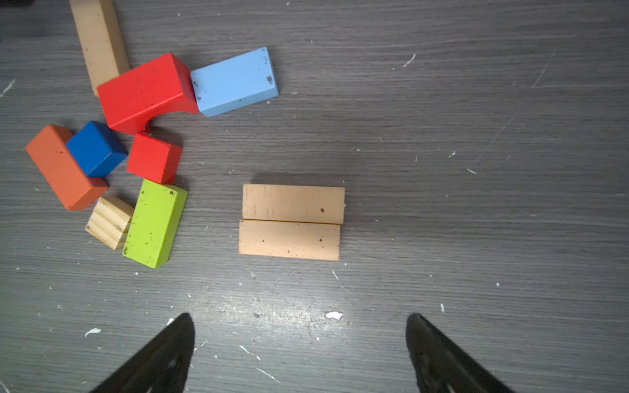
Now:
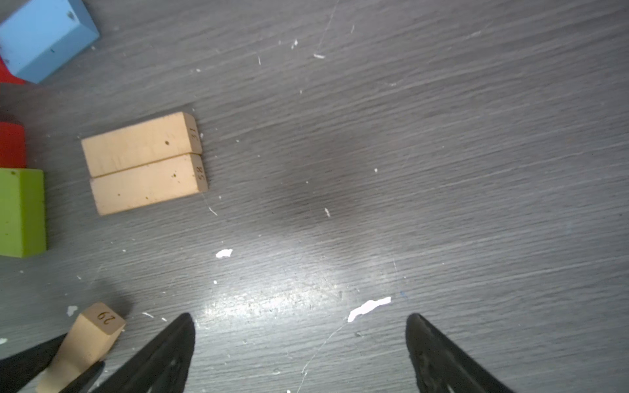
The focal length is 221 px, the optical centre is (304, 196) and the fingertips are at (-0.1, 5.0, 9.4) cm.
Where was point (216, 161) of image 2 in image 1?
[351, 232]
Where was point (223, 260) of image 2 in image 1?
[332, 322]
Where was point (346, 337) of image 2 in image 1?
out of view
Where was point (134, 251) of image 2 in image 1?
[249, 287]
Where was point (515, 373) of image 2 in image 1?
out of view
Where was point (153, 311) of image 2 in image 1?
[250, 347]
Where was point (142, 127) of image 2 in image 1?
[304, 189]
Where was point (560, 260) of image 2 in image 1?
out of view
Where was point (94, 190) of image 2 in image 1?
[241, 230]
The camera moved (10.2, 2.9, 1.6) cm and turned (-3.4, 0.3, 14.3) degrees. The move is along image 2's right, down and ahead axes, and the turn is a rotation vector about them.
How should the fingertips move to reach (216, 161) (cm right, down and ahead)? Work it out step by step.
Same point in image 1: (351, 232)
Lens distortion: small
With the camera's turn undone = (351, 232) rotated by (3.4, -0.3, -14.3) degrees = (355, 206)
Disparity in x = 355 - 216 = 139 px
Pixels from centre = 355 - 304 = 51 px
Depth = (focal length * move right - pixels from centre * move ahead) / disparity = (221 * 10.2 - 51 * 1.6) / 139 = (2254.2 - 81.6) / 139 = 2172.6 / 139 = 15.6 cm
Right of the camera ≈ -6.2 cm
Down from the camera ≈ -2.3 cm
From the fingertips = (right, down, depth) - fingertips = (-6.2, -2.3, 15.6) - (-0.1, 5.0, 9.4) = (-6.1, -7.3, 6.2) cm
Between the fingers? no
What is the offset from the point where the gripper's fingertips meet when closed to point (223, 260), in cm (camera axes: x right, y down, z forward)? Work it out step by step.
Same point in image 1: (332, 322)
Lens distortion: small
With the camera's turn undone = (332, 322) rotated by (3.4, -0.3, -14.3) degrees = (358, 295)
Disparity in x = 358 - 223 = 135 px
Pixels from centre = 358 - 304 = 54 px
Depth = (focal length * move right - pixels from centre * move ahead) / disparity = (221 * 10.2 - 54 * 1.6) / 135 = (2254.2 - 86.4) / 135 = 2167.8 / 135 = 16.1 cm
Right of the camera ≈ -5.8 cm
Down from the camera ≈ 4.4 cm
From the fingertips = (right, down, depth) - fingertips = (-5.8, 4.4, 16.1) - (-0.1, 5.0, 9.4) = (-5.7, -0.6, 6.7) cm
Between the fingers? no
